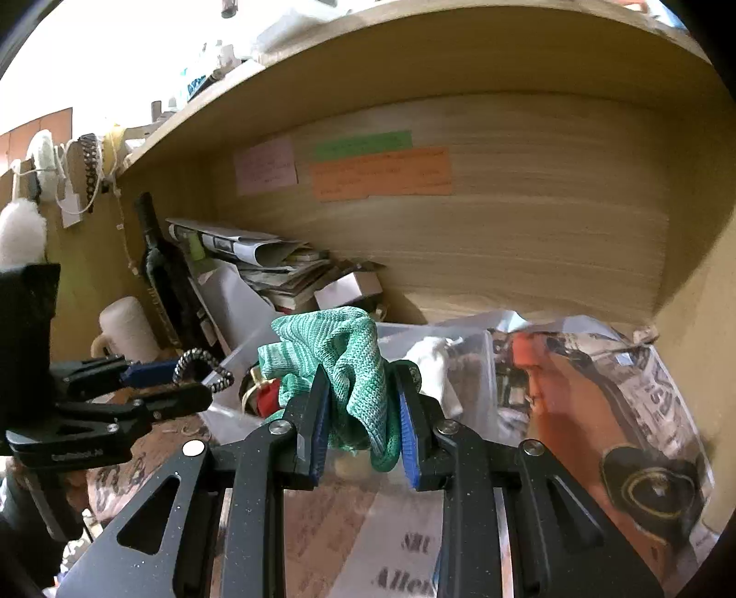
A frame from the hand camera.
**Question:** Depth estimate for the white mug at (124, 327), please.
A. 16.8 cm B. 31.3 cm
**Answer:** B

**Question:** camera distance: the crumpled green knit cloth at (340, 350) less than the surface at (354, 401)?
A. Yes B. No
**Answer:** B

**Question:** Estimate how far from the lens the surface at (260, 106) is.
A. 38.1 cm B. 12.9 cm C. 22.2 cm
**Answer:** C

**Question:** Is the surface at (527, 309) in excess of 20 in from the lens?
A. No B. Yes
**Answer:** A

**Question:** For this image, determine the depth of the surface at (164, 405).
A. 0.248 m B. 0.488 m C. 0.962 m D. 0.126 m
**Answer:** D

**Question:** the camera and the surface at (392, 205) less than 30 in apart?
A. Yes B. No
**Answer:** A

